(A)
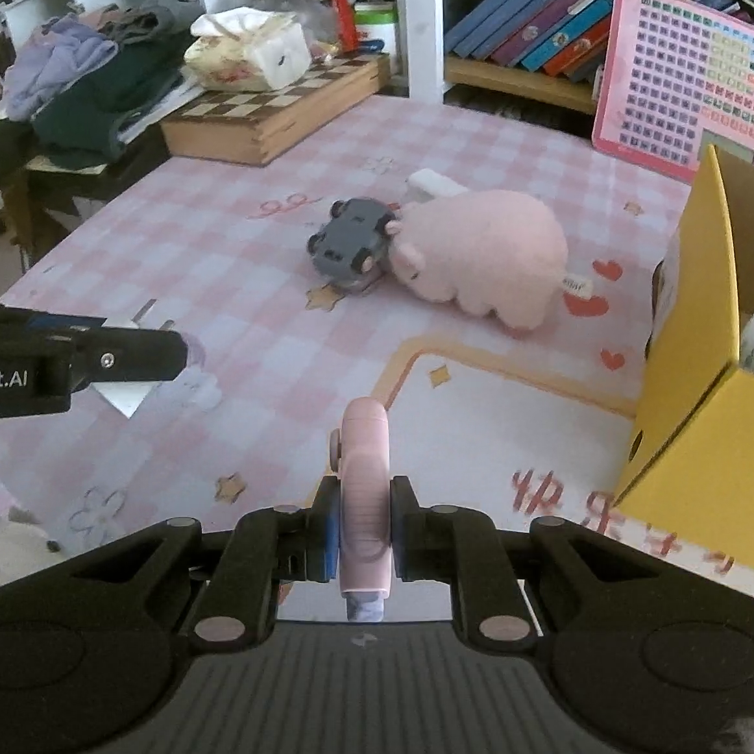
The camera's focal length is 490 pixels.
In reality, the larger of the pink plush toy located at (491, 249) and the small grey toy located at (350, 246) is the pink plush toy.
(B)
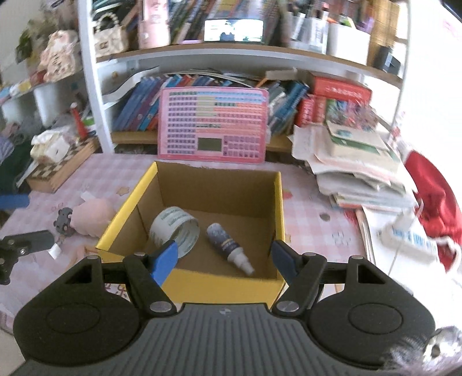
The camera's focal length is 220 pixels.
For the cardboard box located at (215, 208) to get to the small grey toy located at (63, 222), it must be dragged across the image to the left.
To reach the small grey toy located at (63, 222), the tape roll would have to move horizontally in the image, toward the left.
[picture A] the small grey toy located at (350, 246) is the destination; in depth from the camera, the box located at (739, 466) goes farther
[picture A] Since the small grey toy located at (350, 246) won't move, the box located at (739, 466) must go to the left in the image to meet it.
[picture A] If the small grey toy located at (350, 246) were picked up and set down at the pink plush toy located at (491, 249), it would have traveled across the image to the right.
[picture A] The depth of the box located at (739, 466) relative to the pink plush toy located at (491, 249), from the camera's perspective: closer.
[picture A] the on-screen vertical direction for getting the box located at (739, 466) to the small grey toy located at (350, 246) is up
